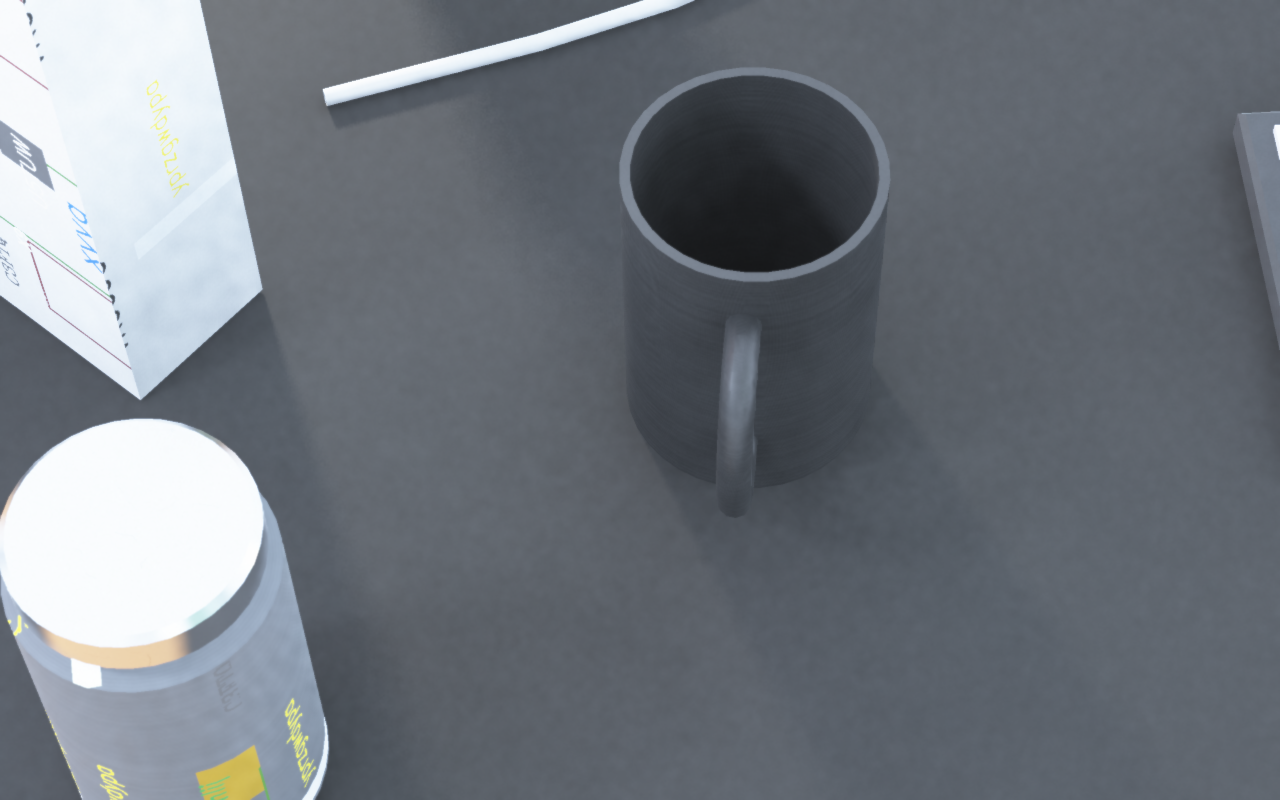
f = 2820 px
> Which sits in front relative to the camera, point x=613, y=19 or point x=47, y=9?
point x=47, y=9
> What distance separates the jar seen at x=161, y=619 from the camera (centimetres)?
67.5
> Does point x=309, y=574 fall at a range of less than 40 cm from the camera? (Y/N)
N
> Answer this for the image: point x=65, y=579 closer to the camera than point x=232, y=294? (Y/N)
Y
